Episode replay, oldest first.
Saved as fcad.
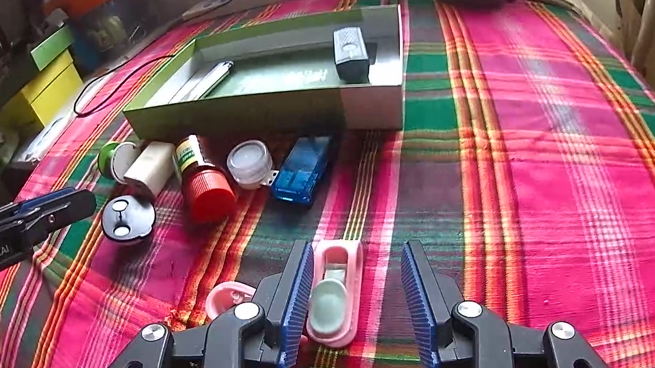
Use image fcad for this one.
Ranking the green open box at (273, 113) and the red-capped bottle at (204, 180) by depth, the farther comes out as the green open box.
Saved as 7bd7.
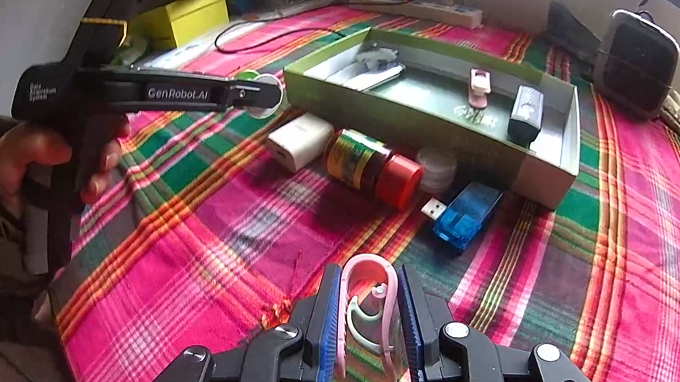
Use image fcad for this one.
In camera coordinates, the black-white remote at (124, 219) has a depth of 6.6 inches.
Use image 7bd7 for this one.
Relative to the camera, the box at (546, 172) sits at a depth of 6.6 inches.
